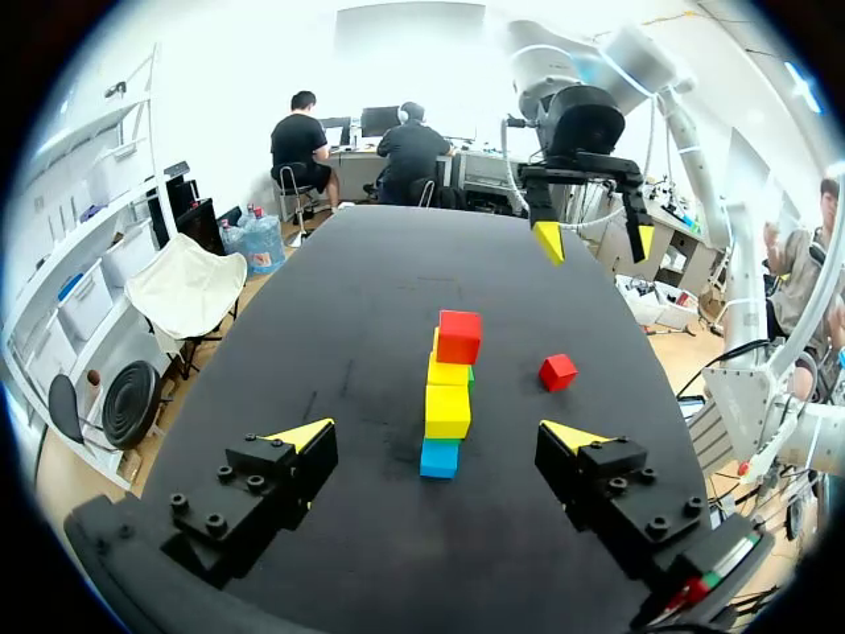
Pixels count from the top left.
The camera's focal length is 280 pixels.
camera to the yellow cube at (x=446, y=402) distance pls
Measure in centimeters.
19.0 cm.
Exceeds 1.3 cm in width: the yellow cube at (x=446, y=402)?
Yes.
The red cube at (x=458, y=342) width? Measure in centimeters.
3.0 cm.
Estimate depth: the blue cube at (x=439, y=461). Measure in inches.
8.3 in.
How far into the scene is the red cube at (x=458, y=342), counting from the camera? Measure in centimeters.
20.0 cm.
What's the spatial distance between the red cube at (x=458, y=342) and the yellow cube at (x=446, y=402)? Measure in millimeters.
43 mm.
